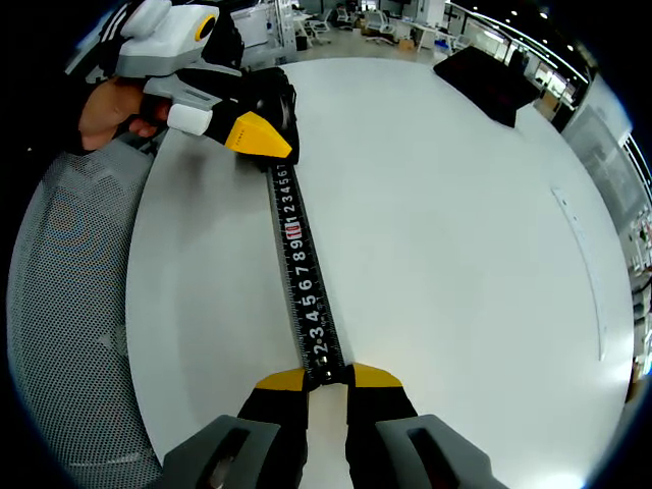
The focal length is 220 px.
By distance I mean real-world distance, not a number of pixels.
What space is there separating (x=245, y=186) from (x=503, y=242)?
247 mm

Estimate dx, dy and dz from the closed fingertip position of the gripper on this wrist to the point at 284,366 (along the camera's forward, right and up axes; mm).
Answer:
(3, -32, -9)

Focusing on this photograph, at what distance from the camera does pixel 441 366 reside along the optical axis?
0.122 metres

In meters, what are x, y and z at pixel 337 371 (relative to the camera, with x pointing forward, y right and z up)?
(0.106, 0.005, -0.060)

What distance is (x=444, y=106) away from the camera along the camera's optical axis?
23.3 centimetres

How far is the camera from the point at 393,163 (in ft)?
0.608

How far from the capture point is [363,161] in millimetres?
189

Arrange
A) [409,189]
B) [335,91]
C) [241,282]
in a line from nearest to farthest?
[241,282]
[409,189]
[335,91]

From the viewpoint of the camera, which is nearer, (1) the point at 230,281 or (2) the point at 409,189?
(1) the point at 230,281

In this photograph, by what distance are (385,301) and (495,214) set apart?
5.70 inches

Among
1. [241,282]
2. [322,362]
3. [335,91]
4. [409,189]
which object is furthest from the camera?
[335,91]

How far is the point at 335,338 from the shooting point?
0.113 m

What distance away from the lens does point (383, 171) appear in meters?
0.182

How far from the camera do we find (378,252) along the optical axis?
0.155m

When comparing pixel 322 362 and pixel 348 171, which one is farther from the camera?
pixel 348 171

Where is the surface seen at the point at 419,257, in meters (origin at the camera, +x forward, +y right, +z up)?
(0.151, 0.068, 0.002)

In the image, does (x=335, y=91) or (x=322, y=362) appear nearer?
(x=322, y=362)

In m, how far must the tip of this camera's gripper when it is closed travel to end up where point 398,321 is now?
0.049

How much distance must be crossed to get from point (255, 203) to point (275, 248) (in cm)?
5.0

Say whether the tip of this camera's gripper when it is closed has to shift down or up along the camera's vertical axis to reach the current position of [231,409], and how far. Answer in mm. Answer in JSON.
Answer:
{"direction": "down", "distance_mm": 44}

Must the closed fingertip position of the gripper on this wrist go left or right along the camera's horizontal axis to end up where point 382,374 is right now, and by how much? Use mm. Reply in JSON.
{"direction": "right", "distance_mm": 22}

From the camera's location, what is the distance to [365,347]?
0.131 metres

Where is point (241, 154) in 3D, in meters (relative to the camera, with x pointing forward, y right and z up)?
(0.200, -0.092, 0.113)

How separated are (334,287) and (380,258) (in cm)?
3.9

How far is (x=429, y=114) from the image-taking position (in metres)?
0.220

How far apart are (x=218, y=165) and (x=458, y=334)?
274 millimetres

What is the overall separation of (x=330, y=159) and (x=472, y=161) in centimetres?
16.1
